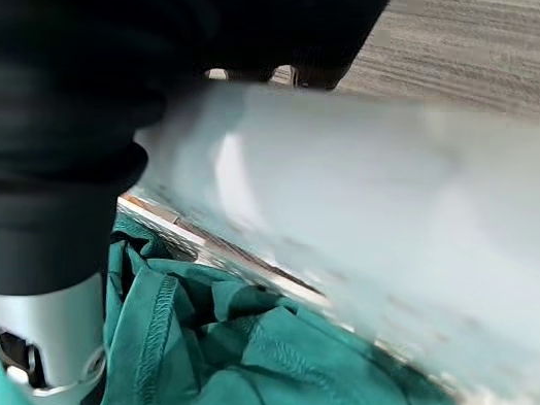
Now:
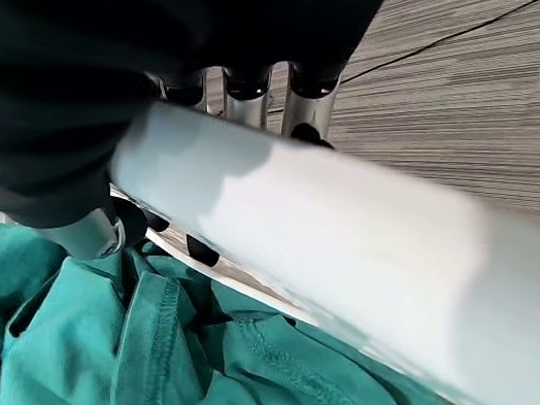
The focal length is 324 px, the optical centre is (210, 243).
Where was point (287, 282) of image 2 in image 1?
moved
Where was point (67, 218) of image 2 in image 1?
on the gripper
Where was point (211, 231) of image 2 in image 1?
moved
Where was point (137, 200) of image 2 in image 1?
moved
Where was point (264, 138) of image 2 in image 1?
moved
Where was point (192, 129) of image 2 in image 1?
moved
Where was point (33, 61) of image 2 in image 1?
on the gripper
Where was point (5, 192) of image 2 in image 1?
on the gripper
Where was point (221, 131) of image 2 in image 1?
moved
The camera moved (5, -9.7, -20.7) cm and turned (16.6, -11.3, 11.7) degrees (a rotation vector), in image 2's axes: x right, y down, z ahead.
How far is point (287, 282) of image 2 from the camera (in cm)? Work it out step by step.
Match in image 1: it moved, so can't triangulate
Depth ~ 6.8 cm
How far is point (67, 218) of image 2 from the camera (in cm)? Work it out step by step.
Match in image 1: it moves with the camera, so can't triangulate
Depth ~ 7.6 cm
